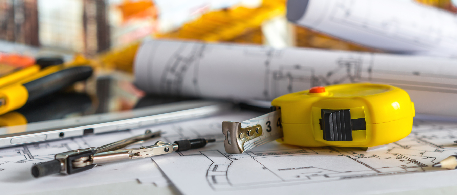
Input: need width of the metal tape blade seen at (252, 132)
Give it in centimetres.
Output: Looks like 1.5 cm.
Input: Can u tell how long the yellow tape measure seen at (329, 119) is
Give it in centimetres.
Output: It's 9.8 cm long.
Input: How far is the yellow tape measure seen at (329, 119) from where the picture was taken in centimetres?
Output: It's about 22.1 cm away.
